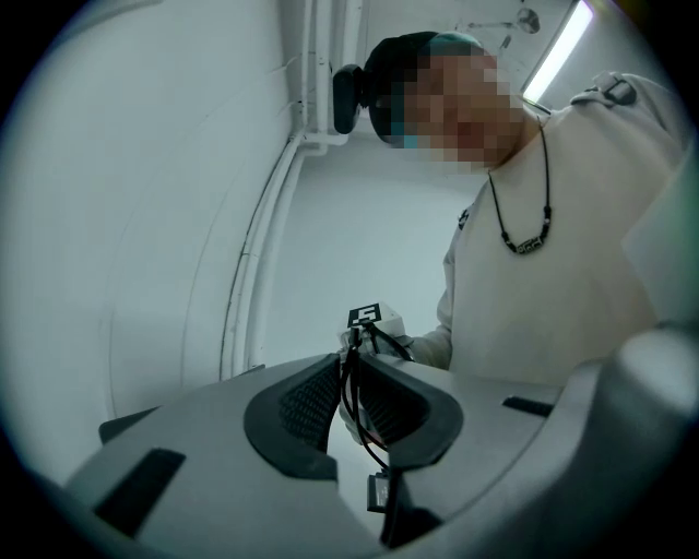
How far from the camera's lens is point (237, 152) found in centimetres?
57.6

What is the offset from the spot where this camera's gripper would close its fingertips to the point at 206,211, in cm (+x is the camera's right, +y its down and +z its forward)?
(-54.9, -29.8, 37.3)

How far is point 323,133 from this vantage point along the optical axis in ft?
3.87

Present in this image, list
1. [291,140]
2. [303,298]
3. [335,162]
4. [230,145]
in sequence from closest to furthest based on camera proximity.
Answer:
[230,145], [303,298], [291,140], [335,162]

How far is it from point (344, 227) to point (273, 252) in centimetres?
51.4

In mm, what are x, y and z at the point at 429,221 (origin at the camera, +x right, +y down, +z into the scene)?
(640, -441, 1213)

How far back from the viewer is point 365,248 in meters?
1.10

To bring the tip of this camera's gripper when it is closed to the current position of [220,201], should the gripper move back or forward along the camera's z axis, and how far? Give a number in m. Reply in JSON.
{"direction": "forward", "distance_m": 0.437}

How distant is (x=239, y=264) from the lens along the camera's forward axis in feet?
2.37

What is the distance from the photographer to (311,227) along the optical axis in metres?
1.12

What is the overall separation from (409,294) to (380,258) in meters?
0.30

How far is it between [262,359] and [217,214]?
2.563 feet

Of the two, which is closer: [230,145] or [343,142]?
[230,145]

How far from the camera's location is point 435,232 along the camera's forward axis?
1.18 m

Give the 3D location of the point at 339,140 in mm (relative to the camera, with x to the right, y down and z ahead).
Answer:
(-98, -1211, 1222)

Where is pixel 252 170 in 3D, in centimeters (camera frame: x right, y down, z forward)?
(-53.8, -58.2, 74.2)

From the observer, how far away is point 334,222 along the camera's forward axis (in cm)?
115.1

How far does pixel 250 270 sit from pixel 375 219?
89.8 cm

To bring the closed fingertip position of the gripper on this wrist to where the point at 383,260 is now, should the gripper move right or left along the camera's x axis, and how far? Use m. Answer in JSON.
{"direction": "right", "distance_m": 0.218}

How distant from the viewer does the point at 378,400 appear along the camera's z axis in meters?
0.08

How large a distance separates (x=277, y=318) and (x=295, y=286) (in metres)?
0.22

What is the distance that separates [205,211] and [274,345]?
2.469 ft

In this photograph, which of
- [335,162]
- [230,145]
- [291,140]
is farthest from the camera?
[335,162]

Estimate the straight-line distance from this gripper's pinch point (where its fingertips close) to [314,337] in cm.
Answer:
87.0

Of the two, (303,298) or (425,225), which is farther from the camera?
(425,225)

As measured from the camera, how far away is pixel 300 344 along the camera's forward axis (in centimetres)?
87.5

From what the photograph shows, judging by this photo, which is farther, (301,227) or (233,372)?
(301,227)
